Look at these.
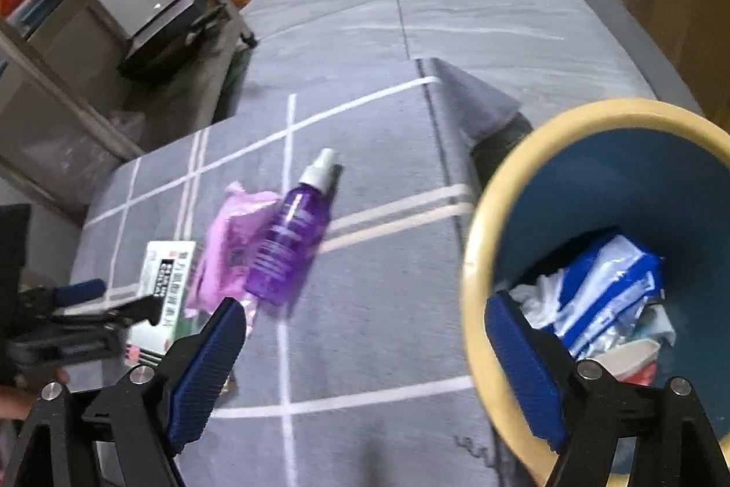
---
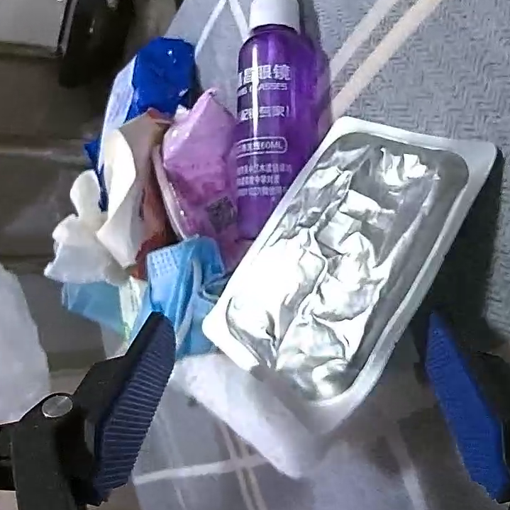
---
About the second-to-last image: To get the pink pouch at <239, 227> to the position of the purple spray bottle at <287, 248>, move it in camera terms 34 mm to the right, 14 mm down and 3 mm forward.
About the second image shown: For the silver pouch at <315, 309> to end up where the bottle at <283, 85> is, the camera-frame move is 11 mm to the left, 77 mm up and 45 mm forward.
